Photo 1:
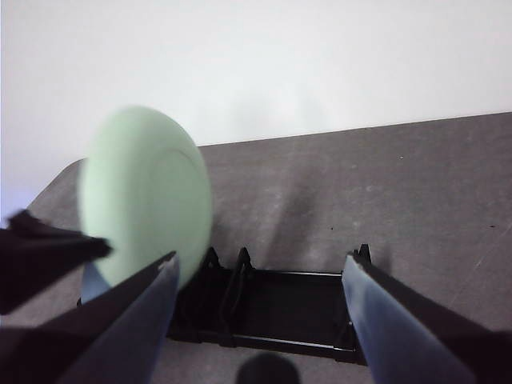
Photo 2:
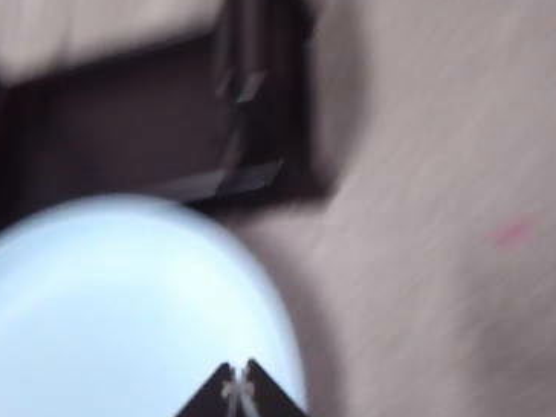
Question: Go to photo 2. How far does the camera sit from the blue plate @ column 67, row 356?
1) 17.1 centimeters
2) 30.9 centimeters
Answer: 2

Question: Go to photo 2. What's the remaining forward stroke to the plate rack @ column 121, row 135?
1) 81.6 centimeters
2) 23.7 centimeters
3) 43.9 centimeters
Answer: 2

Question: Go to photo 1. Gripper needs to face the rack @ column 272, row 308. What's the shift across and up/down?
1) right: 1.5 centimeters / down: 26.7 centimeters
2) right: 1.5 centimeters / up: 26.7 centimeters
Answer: 1

